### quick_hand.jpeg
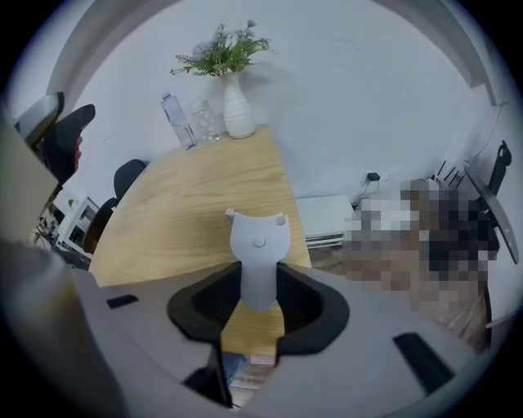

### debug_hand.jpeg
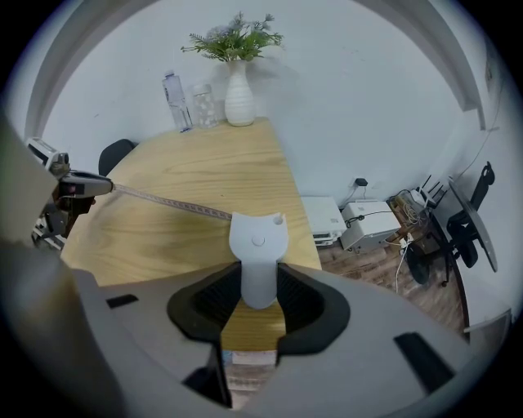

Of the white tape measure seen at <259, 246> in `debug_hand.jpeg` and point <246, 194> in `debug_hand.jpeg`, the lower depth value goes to the white tape measure seen at <259, 246> in `debug_hand.jpeg`.
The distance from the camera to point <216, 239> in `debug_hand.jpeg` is 13 centimetres.
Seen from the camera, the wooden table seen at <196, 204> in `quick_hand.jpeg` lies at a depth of 22 centimetres.
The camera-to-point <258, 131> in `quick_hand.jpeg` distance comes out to 40 centimetres.
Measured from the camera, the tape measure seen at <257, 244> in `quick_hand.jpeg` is 11 centimetres away.
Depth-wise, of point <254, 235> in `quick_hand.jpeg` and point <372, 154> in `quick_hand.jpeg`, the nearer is point <254, 235> in `quick_hand.jpeg`.
